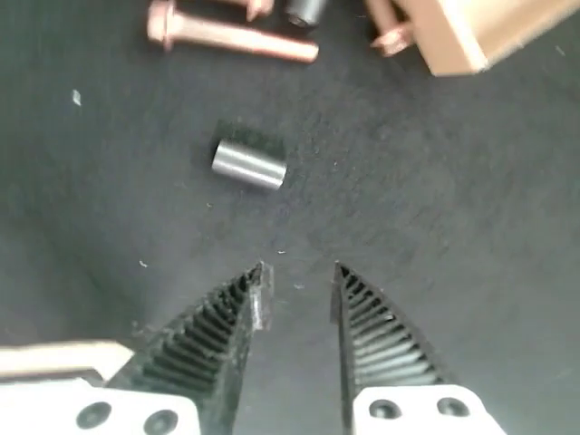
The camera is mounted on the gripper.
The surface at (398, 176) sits 0.234 meters from the camera.
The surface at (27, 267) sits 0.212 meters from the camera.
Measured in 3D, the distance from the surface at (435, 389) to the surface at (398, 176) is 0.166 meters.
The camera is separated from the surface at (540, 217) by 0.256 meters.
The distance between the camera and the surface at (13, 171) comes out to 0.199 meters.
